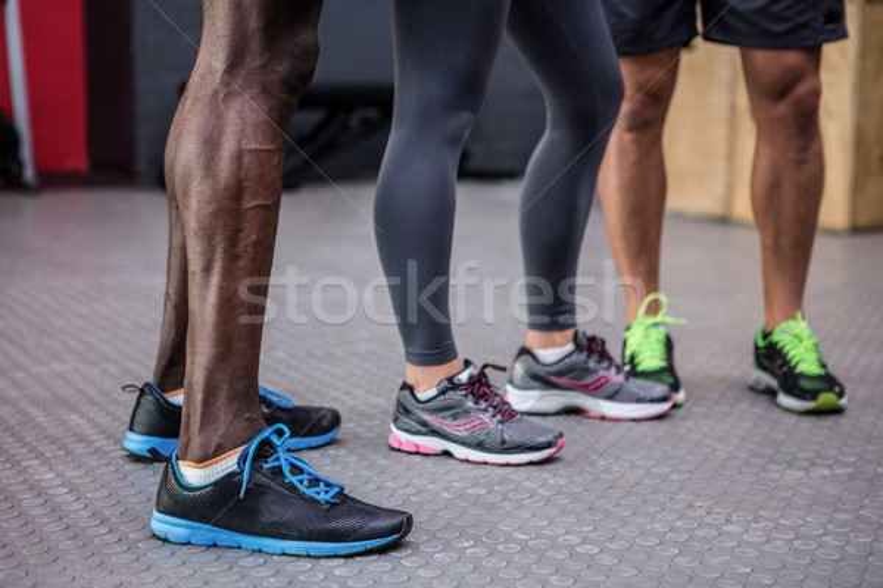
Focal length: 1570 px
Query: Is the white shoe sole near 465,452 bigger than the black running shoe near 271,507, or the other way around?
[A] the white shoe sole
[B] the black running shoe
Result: [B] the black running shoe
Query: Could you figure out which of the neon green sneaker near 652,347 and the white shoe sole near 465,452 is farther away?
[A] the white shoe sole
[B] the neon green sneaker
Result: [B] the neon green sneaker
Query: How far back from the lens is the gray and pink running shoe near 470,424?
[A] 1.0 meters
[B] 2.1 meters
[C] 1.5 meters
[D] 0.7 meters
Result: [B] 2.1 meters
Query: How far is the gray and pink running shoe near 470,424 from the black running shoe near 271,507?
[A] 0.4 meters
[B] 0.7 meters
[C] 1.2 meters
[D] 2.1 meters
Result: [A] 0.4 meters
